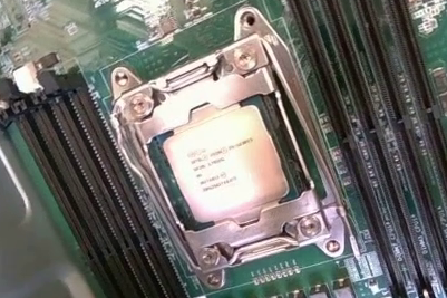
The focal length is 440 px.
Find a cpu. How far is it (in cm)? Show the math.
Pixel: (227, 165)
Endpoints: (179, 186), (274, 144)
Size in the image = √((274 − 179)² + (186 − 144)²) = 104 px
True size ≈ 4.3 cm
Distance from the camera = focal length × true size ÷ size in the image = 440 × 4.3 ÷ 104 = 18.2 cm
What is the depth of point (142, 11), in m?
0.169
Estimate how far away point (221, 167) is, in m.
0.174
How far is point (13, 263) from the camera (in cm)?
18.4
